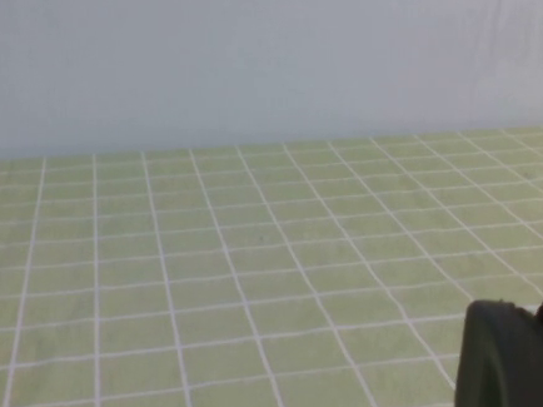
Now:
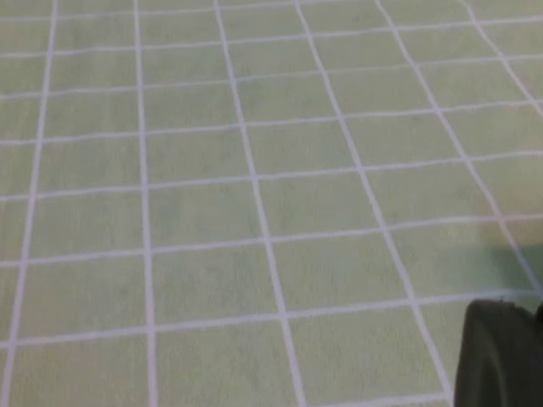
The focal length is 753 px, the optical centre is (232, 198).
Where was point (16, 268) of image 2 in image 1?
out of view
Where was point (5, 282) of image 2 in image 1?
out of view
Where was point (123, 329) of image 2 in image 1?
out of view
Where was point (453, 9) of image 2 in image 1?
[387, 307]
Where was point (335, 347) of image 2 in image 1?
out of view
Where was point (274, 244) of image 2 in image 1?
out of view
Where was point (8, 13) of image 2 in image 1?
out of view
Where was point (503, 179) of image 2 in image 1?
out of view
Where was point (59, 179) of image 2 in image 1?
out of view
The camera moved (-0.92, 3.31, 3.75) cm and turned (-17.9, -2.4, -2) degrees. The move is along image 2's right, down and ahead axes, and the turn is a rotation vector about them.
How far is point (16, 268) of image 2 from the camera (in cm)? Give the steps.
Same point in image 1: out of view, so can't triangulate
Depth by eye ≈ 30.5 cm
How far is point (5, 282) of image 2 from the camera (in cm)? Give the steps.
Same point in image 1: out of view, so can't triangulate
Depth by eye ≈ 30.0 cm
